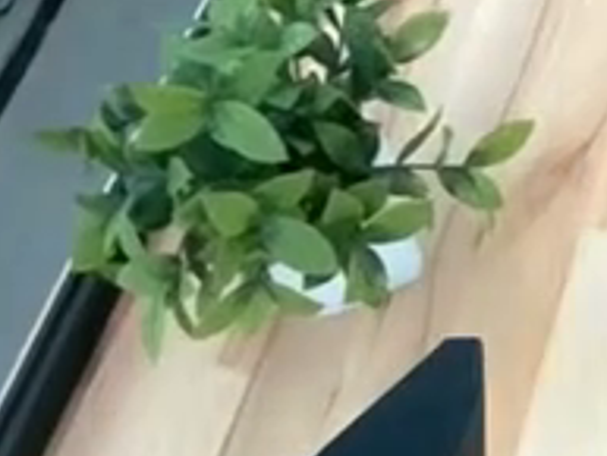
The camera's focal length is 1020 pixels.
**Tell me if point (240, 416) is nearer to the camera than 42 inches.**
Yes.

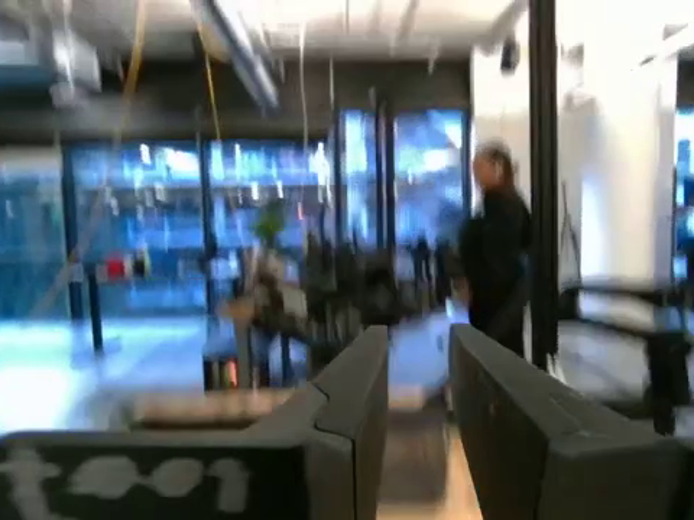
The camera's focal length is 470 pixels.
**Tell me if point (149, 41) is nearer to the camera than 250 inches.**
Yes.

